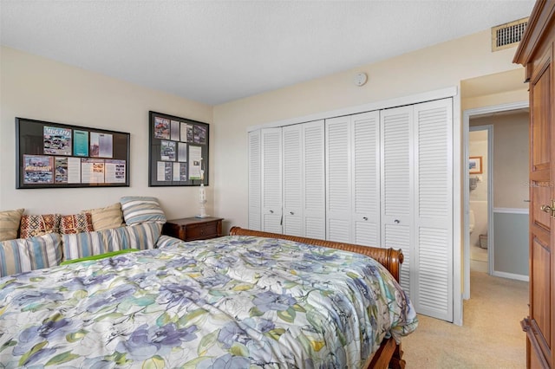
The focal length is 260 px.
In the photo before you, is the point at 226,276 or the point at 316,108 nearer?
the point at 226,276

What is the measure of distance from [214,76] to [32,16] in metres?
1.63

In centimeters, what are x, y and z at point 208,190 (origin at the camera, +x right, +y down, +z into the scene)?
(-114, 9, 431)

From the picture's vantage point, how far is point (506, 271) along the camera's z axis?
357 centimetres

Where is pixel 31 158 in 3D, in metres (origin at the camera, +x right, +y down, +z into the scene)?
(-2.40, -0.26, 2.54)

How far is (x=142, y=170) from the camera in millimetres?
3436

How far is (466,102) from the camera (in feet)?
9.56

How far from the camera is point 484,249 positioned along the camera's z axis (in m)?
4.75

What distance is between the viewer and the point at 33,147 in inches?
101

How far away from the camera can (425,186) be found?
8.39 feet

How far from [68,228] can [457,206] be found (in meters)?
3.76

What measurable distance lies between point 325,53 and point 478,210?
13.6ft

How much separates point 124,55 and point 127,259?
2098mm

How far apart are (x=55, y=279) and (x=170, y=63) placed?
2317mm

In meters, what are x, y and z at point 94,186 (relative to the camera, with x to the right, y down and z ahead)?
(-2.09, 0.02, 2.99)

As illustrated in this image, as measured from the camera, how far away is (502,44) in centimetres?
220

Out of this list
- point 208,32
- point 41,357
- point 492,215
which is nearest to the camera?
point 41,357

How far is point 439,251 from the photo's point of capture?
8.22 ft

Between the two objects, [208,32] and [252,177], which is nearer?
[208,32]

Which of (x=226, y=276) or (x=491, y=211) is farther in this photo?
(x=491, y=211)

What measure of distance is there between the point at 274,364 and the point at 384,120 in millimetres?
2613

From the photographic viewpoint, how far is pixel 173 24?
84.4 inches

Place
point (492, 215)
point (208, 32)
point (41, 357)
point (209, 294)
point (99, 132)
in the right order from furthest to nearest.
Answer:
1. point (492, 215)
2. point (99, 132)
3. point (208, 32)
4. point (209, 294)
5. point (41, 357)
